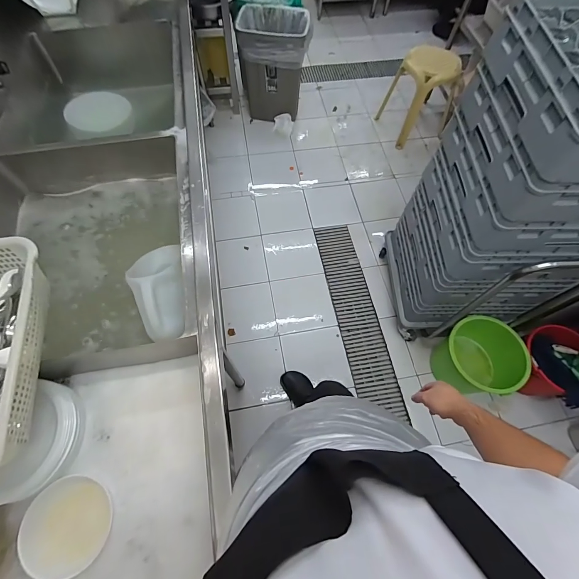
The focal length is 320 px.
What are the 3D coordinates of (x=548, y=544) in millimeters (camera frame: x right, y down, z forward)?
(135, 133, 164)

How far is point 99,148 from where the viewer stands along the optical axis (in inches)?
43.38

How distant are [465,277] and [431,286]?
164mm

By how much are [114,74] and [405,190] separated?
5.336 feet

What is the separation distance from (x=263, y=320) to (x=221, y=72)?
64.00 inches

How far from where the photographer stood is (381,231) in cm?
178.1

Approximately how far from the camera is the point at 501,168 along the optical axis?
2.628 feet

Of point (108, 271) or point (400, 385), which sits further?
point (400, 385)

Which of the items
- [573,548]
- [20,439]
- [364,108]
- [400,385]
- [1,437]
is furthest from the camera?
[364,108]

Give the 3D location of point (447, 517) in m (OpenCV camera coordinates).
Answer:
(0.096, 0.139, 0.192)

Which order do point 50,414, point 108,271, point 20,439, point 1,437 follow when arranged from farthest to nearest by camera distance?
point 108,271 → point 50,414 → point 20,439 → point 1,437

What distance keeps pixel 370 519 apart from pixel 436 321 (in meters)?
1.374

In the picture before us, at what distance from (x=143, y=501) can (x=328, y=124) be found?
2283 mm

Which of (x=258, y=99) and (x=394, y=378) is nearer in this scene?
(x=394, y=378)

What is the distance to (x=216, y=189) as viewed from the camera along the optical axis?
1.926 metres

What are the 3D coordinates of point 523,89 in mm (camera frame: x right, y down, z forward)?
(539, -462, 727)

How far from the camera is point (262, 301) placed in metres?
1.612

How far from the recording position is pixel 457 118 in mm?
1001

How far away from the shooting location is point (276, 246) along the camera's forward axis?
5.822 feet

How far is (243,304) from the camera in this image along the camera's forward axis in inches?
63.38

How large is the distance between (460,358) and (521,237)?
34.36 inches

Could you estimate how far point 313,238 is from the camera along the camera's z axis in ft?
5.900

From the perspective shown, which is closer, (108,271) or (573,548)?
(573,548)
